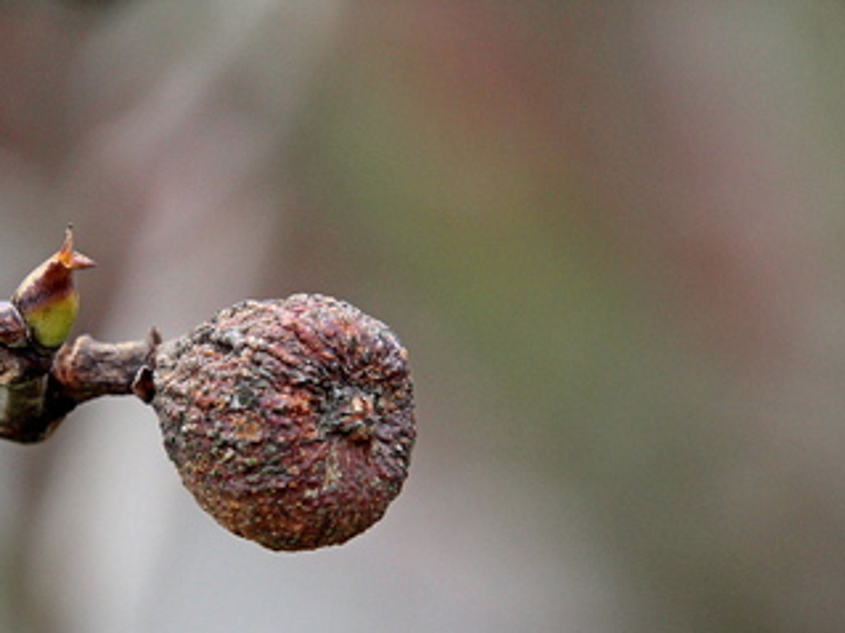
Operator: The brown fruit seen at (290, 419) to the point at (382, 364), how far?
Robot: 1.2 centimeters.
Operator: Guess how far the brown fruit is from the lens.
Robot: 14.4 centimeters.
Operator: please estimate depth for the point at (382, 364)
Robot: 15.1 centimeters.
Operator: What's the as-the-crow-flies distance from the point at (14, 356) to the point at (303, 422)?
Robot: 2.8 centimeters.
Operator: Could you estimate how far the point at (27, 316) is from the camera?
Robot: 14.8 centimeters.
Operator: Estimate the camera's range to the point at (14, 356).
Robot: 15.2 centimeters.
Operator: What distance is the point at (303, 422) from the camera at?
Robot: 14.4 centimeters.
